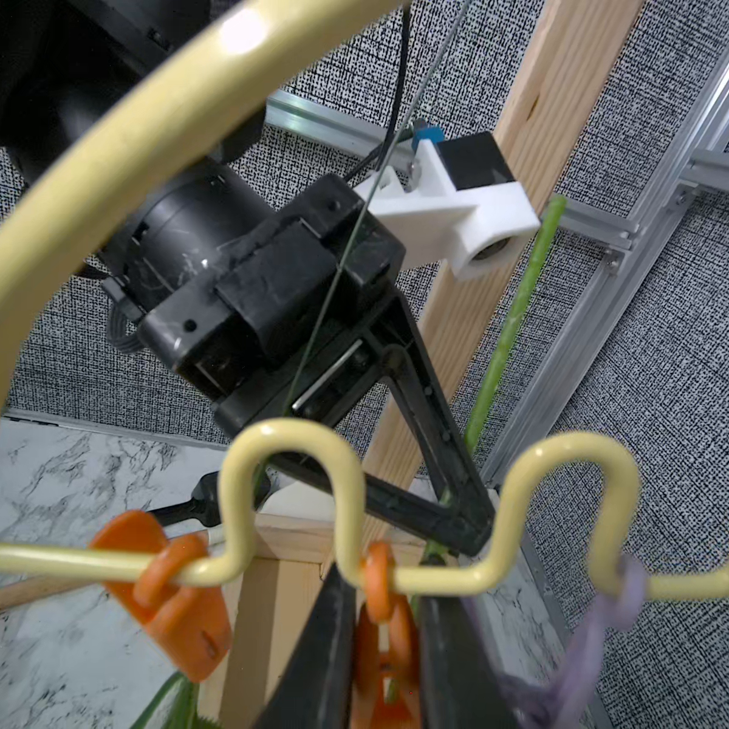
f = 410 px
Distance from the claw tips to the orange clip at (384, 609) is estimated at 1.7 centimetres.
